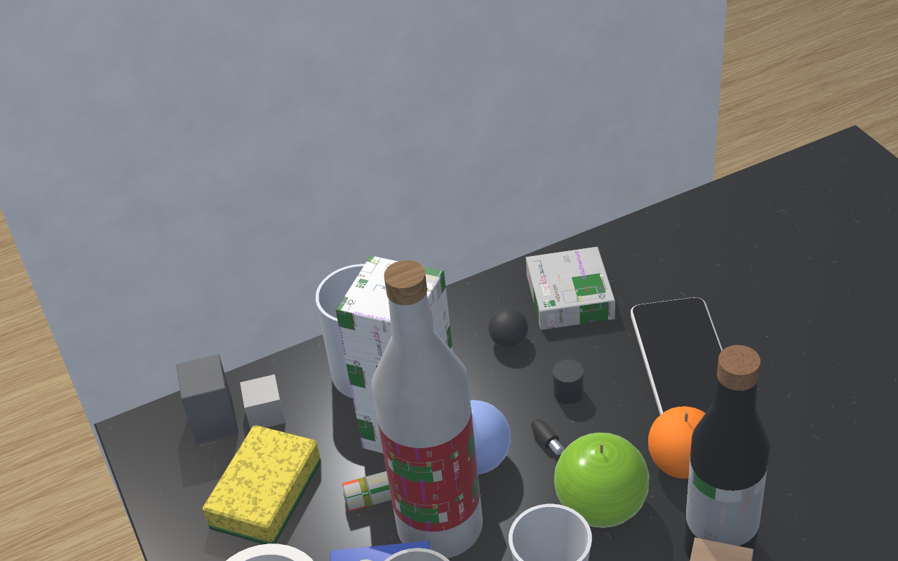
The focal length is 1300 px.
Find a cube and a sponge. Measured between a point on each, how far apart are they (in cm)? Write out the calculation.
Cube: pixel (262, 402), depth ≈ 122.2 cm
Sponge: pixel (262, 485), depth ≈ 115.4 cm
Difference in the image plane ≈ 6.8 cm
Depth difference = 122.2 - 115.4 = 6.8 cm
Straight-line distance = sqrt(difference in the image plane^2 + depth difference^2) = sqrt(6.8^2 + 6.8^2) = 9.6 cm
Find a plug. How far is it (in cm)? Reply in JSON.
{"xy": [546, 436], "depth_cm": 118.9}
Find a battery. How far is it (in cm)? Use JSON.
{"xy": [367, 491], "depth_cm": 114.9}
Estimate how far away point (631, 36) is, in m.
1.651
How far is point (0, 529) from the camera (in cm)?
203.7
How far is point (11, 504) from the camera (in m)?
2.071
